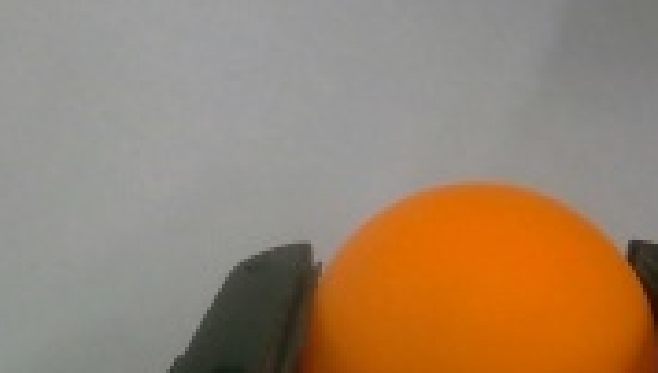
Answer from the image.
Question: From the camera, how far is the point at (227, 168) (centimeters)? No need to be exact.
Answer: Around 16 cm.

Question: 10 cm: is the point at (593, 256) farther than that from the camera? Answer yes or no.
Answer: no

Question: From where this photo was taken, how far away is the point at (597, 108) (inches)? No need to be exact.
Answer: Roughly 7 in.

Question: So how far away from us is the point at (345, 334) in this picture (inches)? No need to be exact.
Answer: Estimated at 3 in.

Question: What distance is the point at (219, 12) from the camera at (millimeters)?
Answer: 180 mm, roughly.

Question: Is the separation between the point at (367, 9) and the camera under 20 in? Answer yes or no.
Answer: yes

